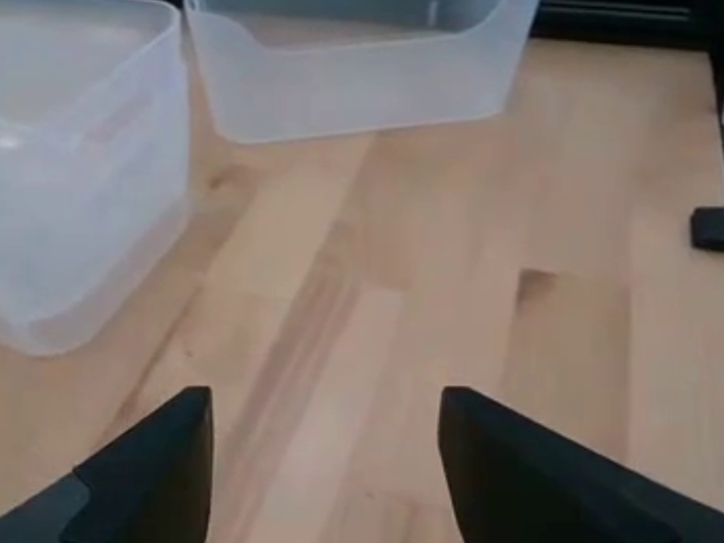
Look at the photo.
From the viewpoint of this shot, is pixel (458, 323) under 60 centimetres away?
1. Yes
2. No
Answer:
1
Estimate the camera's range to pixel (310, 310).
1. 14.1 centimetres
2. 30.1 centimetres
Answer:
2
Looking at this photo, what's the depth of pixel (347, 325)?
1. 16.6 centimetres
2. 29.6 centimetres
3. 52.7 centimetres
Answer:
2
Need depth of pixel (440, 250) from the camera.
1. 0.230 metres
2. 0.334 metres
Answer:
2
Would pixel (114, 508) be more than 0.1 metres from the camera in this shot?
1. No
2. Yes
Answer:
1
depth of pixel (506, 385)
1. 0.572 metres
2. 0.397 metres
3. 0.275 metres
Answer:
3
